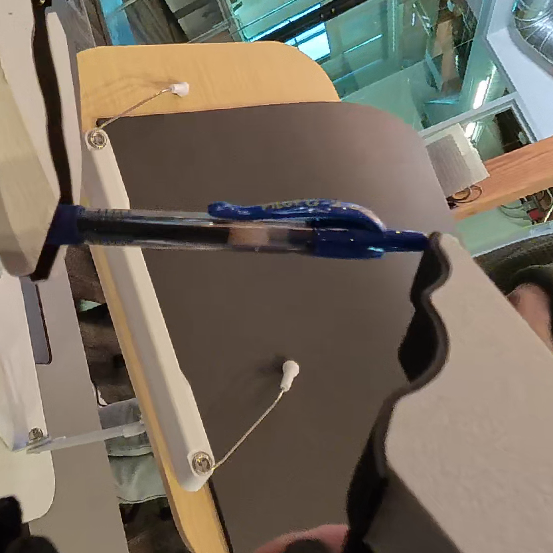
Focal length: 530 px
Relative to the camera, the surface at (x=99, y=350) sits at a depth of 2.053 m.
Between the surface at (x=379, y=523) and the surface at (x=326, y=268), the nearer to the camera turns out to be the surface at (x=379, y=523).
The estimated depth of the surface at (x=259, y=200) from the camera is 0.372 m.
